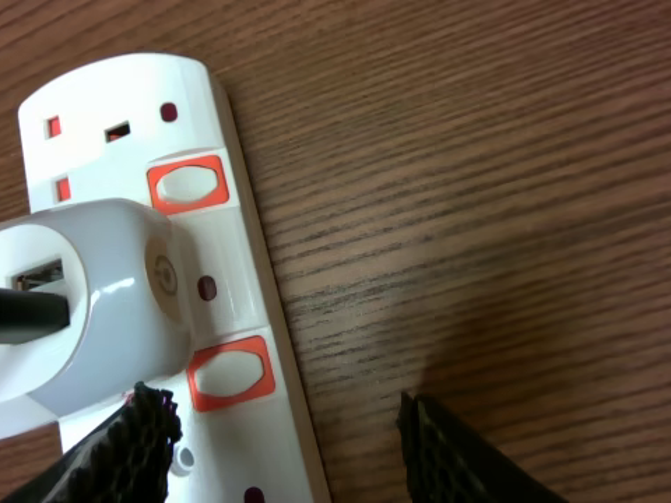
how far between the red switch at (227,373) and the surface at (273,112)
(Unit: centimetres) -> Around 8.8 centimetres.
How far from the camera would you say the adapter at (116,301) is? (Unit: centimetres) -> Around 8.9 centimetres.
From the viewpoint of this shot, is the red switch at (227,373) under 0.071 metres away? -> No.
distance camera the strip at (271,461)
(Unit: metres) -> Around 0.113 metres.
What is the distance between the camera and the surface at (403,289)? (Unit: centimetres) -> Around 13.8 centimetres.
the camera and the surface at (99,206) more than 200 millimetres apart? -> No.
